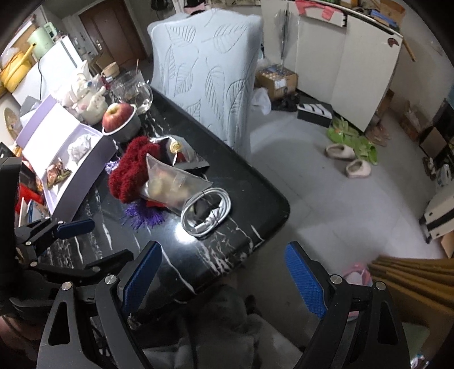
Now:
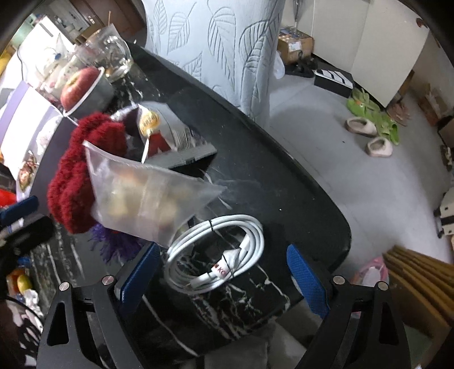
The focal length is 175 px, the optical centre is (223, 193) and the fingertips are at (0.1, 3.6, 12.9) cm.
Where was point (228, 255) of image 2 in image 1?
[213, 211]
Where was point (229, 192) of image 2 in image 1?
[215, 183]
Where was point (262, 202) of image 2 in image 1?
[233, 187]
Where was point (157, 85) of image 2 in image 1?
[171, 123]
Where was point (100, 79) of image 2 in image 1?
[134, 114]
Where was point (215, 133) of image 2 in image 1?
[209, 154]
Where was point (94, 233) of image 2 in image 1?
[128, 212]
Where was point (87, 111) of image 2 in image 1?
[123, 135]
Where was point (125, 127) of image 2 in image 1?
[160, 147]
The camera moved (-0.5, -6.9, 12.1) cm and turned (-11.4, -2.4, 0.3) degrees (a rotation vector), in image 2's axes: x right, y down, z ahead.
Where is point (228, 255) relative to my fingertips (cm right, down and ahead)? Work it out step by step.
Same point in image 1: (213, 211)
Lens distortion: small
Corrected for the turn = (213, 211) rotated by (11.4, 2.4, -0.3) degrees = (220, 176)
Shift in y = 176 - 255 = -79 px
Pixels from centre = 176 - 193 = -17 px
Depth = (focal length · move down - pixels from centre · move ahead) / shift = (175 · (-6.9) - (-17) · 12.1) / (-79) = (-1207.5 - (-205.7)) / (-79) = -1001.8 / (-79) = 12.7 cm
Right of the camera ≈ 0.4 cm
Down from the camera ≈ 4.7 cm
From the fingertips = (right, down, depth) - fingertips = (0.4, 4.7, 12.7) - (0.1, 3.6, 12.9) = (0.3, 1.1, -0.2) cm
Between the fingers? yes
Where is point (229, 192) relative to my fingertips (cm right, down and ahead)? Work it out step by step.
Same point in image 1: (215, 183)
Lens distortion: small
Corrected for the turn = (215, 183) rotated by (11.4, 2.4, -0.3) degrees = (222, 147)
Shift in y = 147 - 192 = -45 px
Pixels from centre = 147 - 193 = -46 px
Depth = (focal length · move down - pixels from centre · move ahead) / shift = (175 · (-6.9) - (-46) · 12.1) / (-45) = (-1207.5 - (-556.6)) / (-45) = -650.9 / (-45) = 14.5 cm
Right of the camera = (x - centre x) · depth / focal length = (229 - 223) · 14.5 / 175 = 0.5 cm
Down from the camera = (y - centre y) · depth / focal length = (192 - 193) · 14.5 / 175 = -0.1 cm
From the fingertips = (right, down, depth) - fingertips = (0.5, -0.1, 14.5) - (0.1, 3.6, 12.9) = (0.4, -3.7, 1.6) cm
Between the fingers? no
